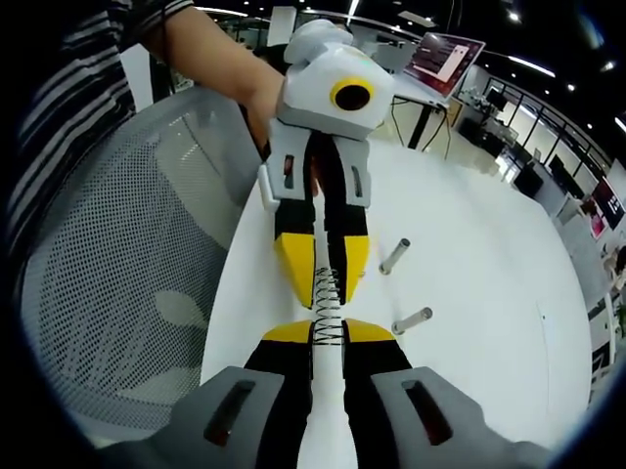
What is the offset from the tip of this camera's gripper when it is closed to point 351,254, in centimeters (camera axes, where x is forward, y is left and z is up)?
(1.3, -1.7, 4.7)

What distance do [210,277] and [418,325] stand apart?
0.843 feet

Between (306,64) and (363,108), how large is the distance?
4.9cm

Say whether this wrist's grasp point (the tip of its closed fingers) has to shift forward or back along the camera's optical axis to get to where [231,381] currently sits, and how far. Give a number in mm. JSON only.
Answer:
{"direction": "back", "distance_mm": 76}

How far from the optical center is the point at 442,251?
28.0 centimetres

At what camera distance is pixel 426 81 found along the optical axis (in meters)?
0.46

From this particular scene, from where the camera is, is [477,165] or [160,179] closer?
[160,179]

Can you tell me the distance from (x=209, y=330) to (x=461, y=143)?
15.412 ft

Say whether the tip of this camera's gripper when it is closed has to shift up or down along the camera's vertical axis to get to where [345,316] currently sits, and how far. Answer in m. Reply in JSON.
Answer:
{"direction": "down", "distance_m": 0.025}

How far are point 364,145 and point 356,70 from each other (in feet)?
0.24

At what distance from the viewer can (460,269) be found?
0.26 m

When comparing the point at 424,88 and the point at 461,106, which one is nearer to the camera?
the point at 424,88

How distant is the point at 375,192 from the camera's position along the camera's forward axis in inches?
13.49

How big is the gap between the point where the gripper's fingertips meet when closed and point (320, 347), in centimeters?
7.2

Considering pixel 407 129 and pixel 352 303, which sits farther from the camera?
pixel 407 129

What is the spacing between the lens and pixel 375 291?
0.23 meters

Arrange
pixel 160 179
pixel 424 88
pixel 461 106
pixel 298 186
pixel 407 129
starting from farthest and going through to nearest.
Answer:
pixel 461 106, pixel 407 129, pixel 424 88, pixel 160 179, pixel 298 186

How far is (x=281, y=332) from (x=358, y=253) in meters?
0.07

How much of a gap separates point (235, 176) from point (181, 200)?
0.367ft

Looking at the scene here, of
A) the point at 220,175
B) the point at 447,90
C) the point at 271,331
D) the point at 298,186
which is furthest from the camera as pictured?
the point at 447,90

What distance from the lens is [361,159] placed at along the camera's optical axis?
0.16m

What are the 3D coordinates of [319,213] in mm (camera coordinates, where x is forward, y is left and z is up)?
(291, 1, 27)

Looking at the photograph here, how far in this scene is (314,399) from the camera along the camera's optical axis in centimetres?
14.4

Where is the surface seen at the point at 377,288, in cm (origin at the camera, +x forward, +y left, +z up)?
(22.9, -6.6, -6.5)

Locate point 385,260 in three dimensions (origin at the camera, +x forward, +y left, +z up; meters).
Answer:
(0.237, -0.078, -0.033)

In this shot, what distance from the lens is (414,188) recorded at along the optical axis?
37.7 centimetres

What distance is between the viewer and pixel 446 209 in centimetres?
35.2
